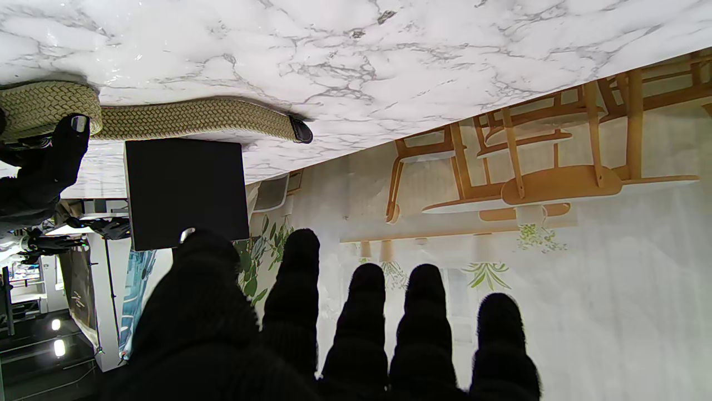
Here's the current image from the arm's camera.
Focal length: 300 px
<question>hey which is further back, the surface at [88, 268] or the surface at [290, 60]
Use a full sentence.</question>
<answer>Of the surface at [88, 268] and the surface at [290, 60], the more remote from the camera is the surface at [88, 268].</answer>
<question>Give me the direct distance from the surface at [289, 58] to the surface at [88, 268]. Use a full sentence.</question>
<answer>Taking depth into account, the surface at [289, 58] and the surface at [88, 268] are 3.40 m apart.</answer>
<question>Is the surface at [221, 149] farther from the camera than the surface at [289, 58]? Yes or no?</question>
<answer>Yes</answer>
<question>Judge whether the surface at [202, 149] lies more than 0.6 m away from the camera. Yes or no?</question>
<answer>No</answer>
<question>For this image, determine the depth of the surface at [186, 218]. Use a full sentence.</question>
<answer>The z-distance from the camera to the surface at [186, 218] is 0.41 m.</answer>
<question>Looking at this photo, what's the depth of the surface at [469, 97]? Use a full sentence.</question>
<answer>The range from the camera to the surface at [469, 97] is 0.36 m.</answer>
